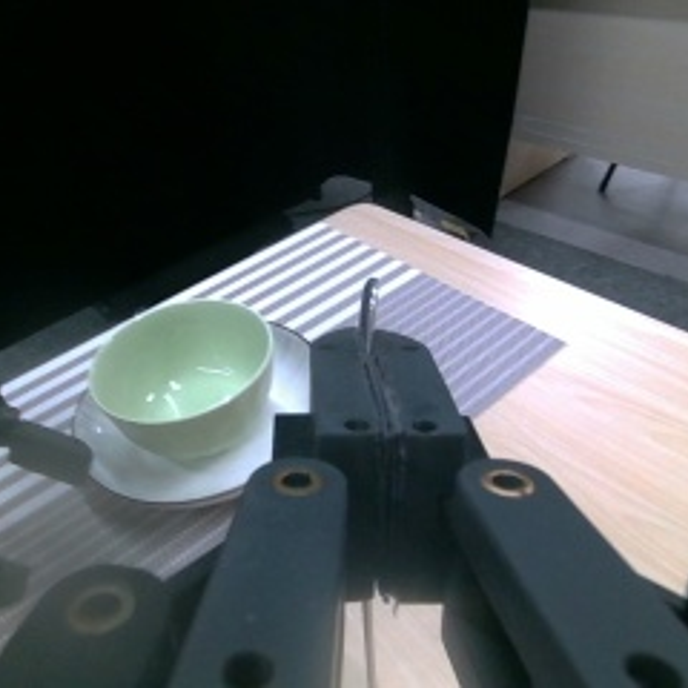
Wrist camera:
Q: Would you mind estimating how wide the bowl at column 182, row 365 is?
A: Approximately 4.8 in
